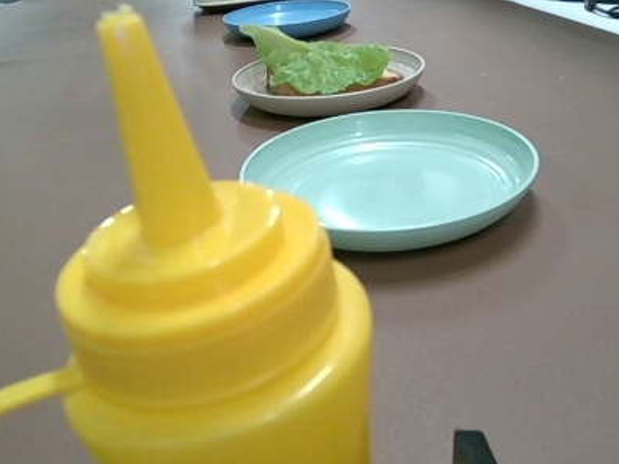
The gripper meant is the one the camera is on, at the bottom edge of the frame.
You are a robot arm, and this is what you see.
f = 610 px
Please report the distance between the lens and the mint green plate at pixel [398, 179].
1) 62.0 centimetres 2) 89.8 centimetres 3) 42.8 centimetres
3
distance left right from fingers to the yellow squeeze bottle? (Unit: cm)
Left 0.8 centimetres.
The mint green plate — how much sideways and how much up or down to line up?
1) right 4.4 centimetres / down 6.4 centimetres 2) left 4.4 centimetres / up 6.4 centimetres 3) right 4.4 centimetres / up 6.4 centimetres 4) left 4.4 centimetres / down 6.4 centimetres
3
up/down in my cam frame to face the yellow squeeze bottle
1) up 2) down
1
